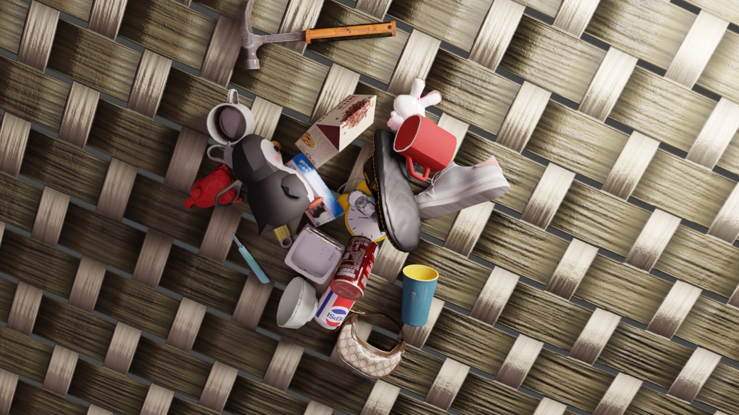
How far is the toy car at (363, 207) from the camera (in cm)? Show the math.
Edge pixels: (347, 198), (376, 218)
Physical span ≈ 7.3 cm
Span in pixels = √((376 - 347)² + (218 - 198)²) = 35 px
Focal length ≈ 530 px
Distance = focal length · physical span / span in pixels = 530 · 7.3 / 35 = 110.5 cm
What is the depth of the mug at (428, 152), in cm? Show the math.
Edge pixels: (396, 132), (448, 165)
Physical span ≈ 12.3 cm
Span in pixels = √((448 - 396)² + (165 - 132)²) = 62 px
Distance = focal length · physical span / span in pixels = 530 · 12.3 / 62 = 105.1 cm
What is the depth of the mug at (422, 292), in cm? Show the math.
Edge pixels: (421, 264), (418, 327)
Physical span ≈ 13.8 cm
Span in pixels = √((421 - 418)² + (327 - 264)²) = 63 px
Distance = focal length · physical span / span in pixels = 530 · 13.8 / 63 = 116.1 cm
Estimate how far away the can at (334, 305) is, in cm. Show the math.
Edge pixels: (340, 296), (322, 326)
Physical span ≈ 7.9 cm
Span in pixels = √((340 - 322)² + (326 - 296)²) = 35 px
Distance = focal length · physical span / span in pixels = 530 · 7.9 / 35 = 119.6 cm
